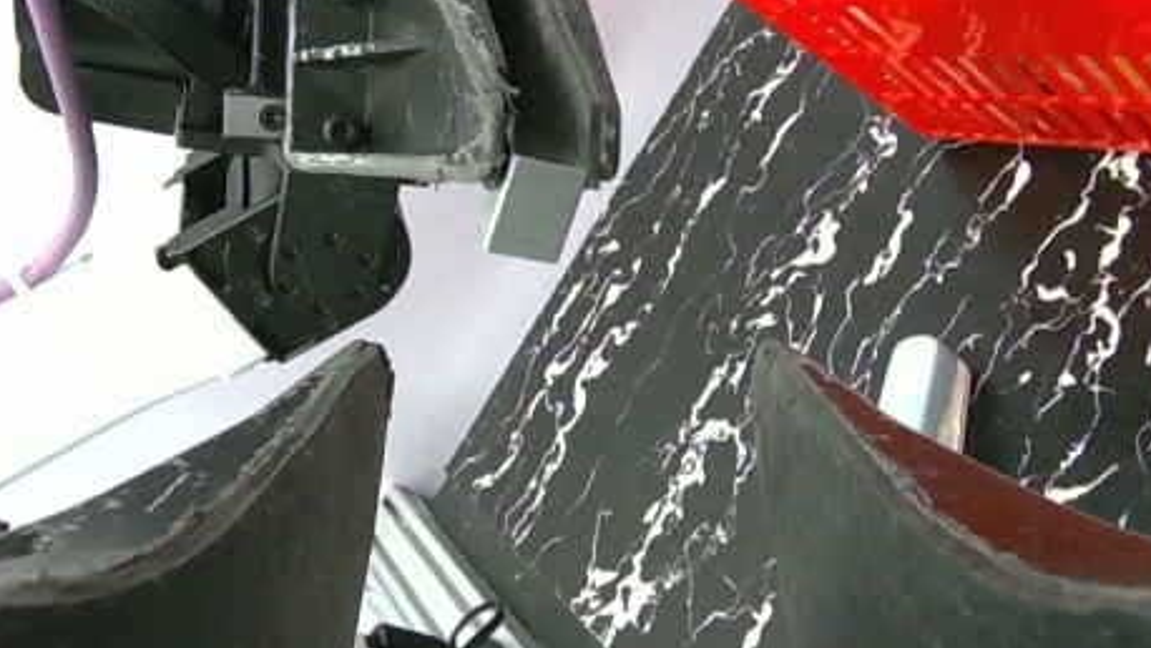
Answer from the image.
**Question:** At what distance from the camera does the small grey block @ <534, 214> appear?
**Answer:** ~6 in

